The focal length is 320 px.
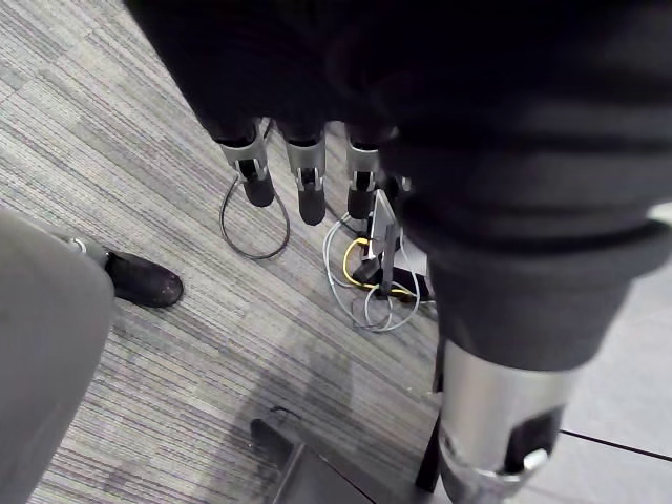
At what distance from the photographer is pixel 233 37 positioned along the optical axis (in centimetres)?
5.5

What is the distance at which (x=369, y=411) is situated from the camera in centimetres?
70.1

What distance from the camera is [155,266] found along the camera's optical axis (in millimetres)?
519

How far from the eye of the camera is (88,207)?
0.497 metres

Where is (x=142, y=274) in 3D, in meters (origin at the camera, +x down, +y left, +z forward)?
(0.019, 0.314, 0.492)

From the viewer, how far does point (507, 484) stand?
80 mm

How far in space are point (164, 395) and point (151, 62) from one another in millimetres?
578

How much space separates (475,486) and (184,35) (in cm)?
12.6

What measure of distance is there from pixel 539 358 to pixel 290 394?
62.6cm

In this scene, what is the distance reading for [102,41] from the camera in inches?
20.91

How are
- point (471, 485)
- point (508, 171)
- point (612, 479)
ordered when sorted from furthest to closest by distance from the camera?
1. point (612, 479)
2. point (471, 485)
3. point (508, 171)

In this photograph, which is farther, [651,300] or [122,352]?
[651,300]

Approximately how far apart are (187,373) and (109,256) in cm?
22.1

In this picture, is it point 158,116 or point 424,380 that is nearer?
point 158,116

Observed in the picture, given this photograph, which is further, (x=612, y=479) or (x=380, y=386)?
(x=380, y=386)

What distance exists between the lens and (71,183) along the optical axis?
490mm

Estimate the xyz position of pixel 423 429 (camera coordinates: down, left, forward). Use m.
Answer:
(0.403, -0.190, 0.761)

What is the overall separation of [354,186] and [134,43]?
2.115ft

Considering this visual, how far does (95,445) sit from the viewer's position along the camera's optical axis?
45.6 cm

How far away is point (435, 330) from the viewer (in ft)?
2.690

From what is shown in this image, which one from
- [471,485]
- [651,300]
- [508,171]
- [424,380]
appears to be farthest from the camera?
[424,380]

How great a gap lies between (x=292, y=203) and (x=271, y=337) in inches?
11.10

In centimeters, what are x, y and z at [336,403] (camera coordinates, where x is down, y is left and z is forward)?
(29.8, 1.7, 66.7)
